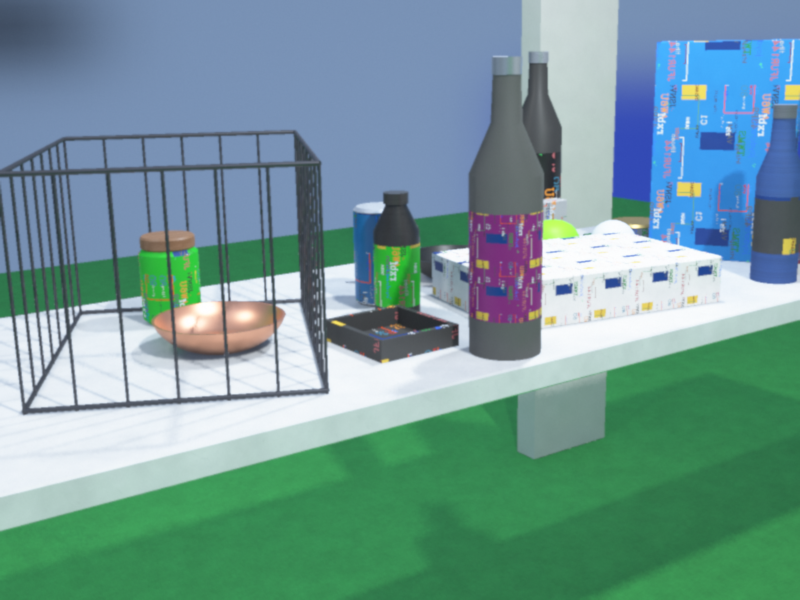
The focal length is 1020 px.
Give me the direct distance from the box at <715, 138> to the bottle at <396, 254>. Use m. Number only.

0.56

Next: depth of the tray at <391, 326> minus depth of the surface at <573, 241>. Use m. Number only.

-0.19

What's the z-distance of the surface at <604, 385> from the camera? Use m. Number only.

2.87

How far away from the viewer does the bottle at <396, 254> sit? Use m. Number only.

1.18

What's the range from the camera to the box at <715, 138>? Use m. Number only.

1.46

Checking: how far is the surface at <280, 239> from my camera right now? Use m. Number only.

6.02

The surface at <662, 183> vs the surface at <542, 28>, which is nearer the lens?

surface at <662, 183>

